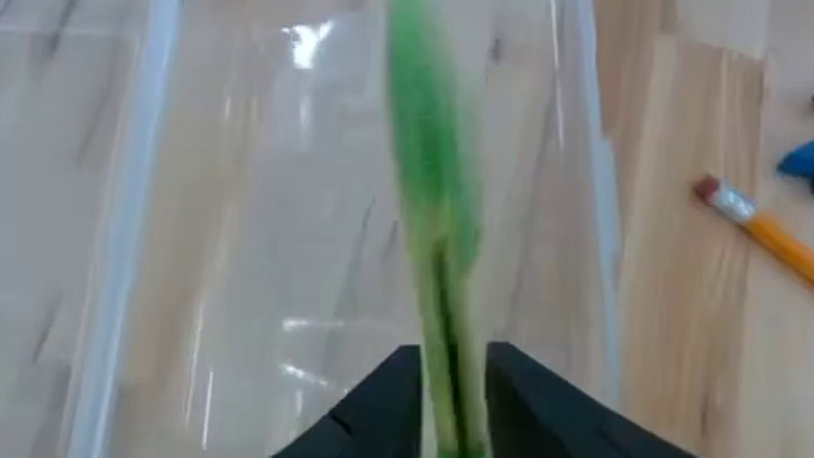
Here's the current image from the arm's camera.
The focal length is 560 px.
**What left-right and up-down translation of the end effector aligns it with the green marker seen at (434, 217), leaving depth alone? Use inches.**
left by 0.0 inches; up by 0.4 inches

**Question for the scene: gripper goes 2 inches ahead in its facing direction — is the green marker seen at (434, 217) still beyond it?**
yes

